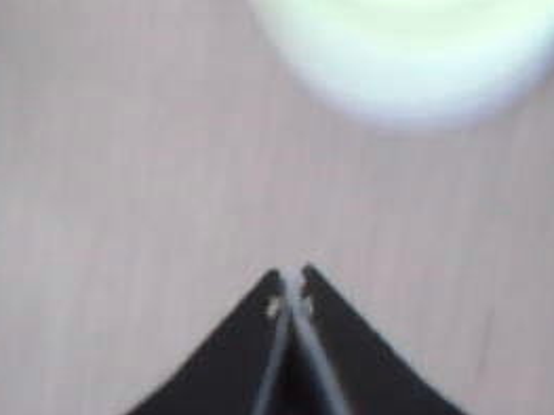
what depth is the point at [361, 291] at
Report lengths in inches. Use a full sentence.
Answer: In camera coordinates, the point at [361, 291] has a depth of 15.5 inches.
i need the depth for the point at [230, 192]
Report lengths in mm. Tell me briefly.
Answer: The point at [230, 192] sits 415 millimetres from the camera.
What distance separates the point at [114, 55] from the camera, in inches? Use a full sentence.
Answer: Along the camera's viewing axis, the point at [114, 55] is 17.4 inches out.
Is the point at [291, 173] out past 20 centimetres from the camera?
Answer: yes
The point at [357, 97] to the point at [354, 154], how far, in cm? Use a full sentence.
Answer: The vector from the point at [357, 97] to the point at [354, 154] has a length of 2.6 centimetres.
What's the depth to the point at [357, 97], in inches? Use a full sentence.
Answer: Along the camera's viewing axis, the point at [357, 97] is 16.2 inches out.
